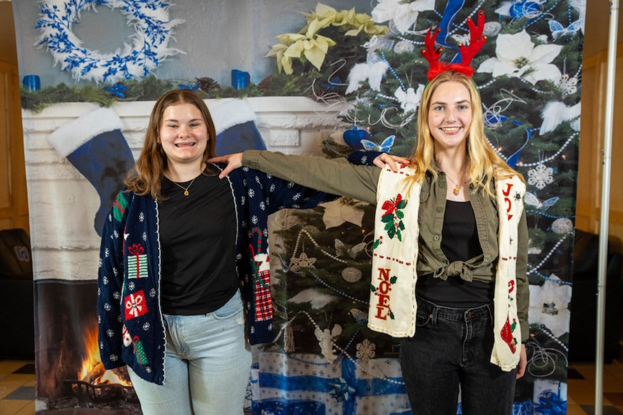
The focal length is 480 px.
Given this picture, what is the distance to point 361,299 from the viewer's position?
2478mm

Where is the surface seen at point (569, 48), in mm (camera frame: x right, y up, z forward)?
(1226, 755, 2280)

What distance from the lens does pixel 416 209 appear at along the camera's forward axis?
1525mm

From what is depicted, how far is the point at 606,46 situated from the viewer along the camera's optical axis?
2.30m

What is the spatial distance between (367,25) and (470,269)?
1.40 m

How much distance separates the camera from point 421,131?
5.19 feet

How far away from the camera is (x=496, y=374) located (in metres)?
1.53

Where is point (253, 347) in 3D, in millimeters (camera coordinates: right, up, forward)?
(-311, -752, 2565)

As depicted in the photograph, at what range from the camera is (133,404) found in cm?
270

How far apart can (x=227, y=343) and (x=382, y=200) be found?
714 millimetres

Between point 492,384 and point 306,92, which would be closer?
point 492,384

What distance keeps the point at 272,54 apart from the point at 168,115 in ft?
3.15

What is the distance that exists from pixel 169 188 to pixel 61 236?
1378 mm

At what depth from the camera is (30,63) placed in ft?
8.39

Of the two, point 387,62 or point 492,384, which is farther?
point 387,62

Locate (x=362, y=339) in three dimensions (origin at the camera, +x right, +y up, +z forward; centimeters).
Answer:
(27, -69, 250)

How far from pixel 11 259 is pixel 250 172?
2.35m

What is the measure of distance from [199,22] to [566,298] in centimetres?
233

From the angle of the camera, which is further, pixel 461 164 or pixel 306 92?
pixel 306 92

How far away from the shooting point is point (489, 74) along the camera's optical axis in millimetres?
2329

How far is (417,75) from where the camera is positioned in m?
2.36
